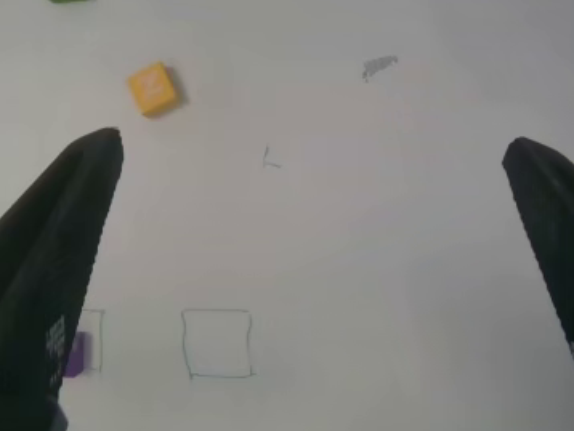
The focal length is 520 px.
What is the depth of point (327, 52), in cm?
38.8
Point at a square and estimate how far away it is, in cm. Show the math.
Pixel: (217, 327)
Opposite edges: (218, 310), (218, 377)
Size in the image = 377 - 310 = 67 px
Physical size ≈ 4.8 cm
Distance from the camera = focal length * physical size / size in the image = 520 * 4.8 / 67 = 37.3 cm
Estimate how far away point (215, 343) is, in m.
0.374
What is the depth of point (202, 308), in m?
0.377
